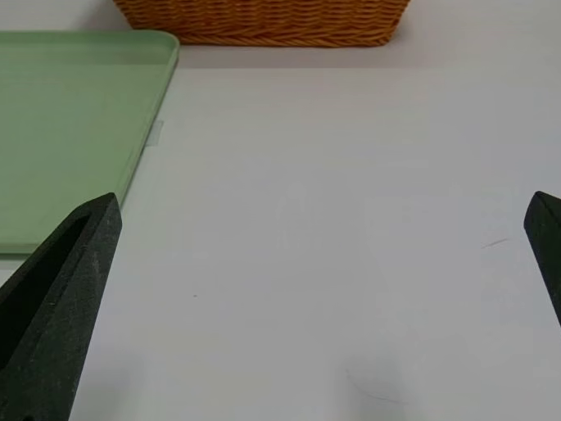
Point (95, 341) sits 22.6 centimetres from the camera.
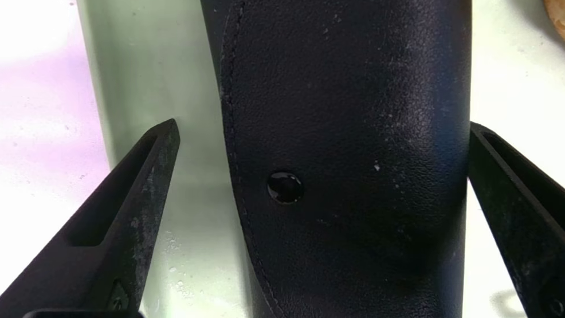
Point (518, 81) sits 12.0 centimetres from the camera.
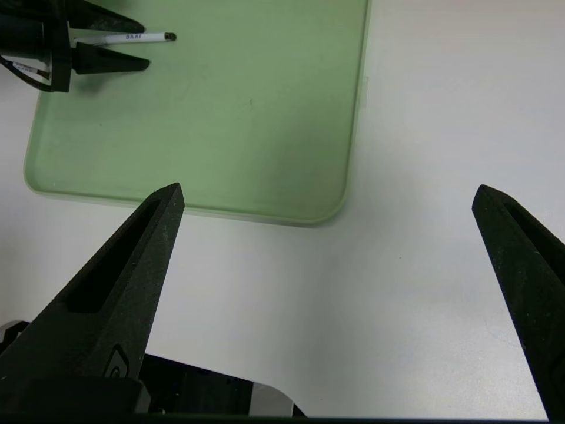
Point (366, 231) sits 32.3 centimetres from the camera.
